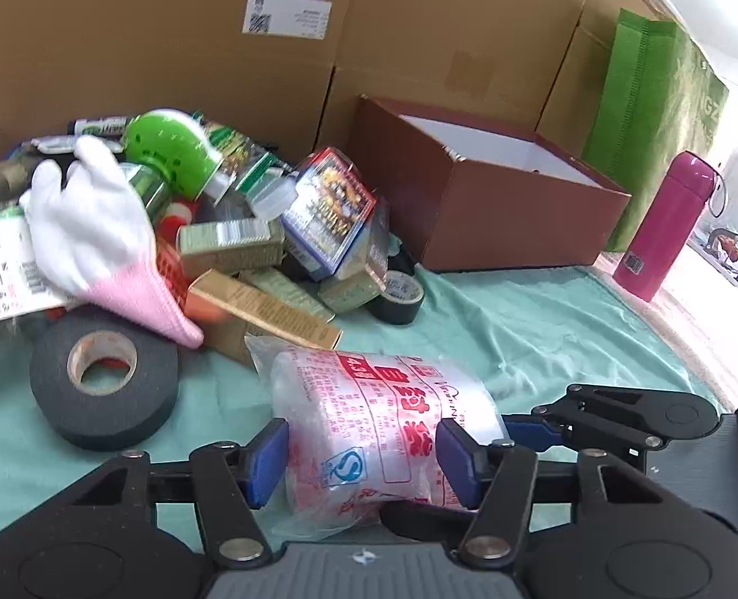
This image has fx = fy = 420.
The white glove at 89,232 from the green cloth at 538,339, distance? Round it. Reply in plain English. In the real scene, the white glove at 89,232 and the green cloth at 538,339 are separated by 12 in, point to point.
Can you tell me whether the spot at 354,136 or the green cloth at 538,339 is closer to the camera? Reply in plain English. In this photo, of the spot at 354,136 and the green cloth at 538,339, the one closer to the camera is the green cloth at 538,339.
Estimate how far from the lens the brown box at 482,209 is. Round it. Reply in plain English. The scene depth at the brown box at 482,209 is 13 in.
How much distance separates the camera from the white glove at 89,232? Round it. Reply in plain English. From the lens, the white glove at 89,232 is about 7 in away.
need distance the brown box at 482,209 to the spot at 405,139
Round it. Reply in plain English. The straight-line distance between the brown box at 482,209 and the spot at 405,139 is 4 in.
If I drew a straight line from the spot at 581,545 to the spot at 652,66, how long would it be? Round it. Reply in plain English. The distance of the spot at 581,545 from the spot at 652,66 is about 24 in.
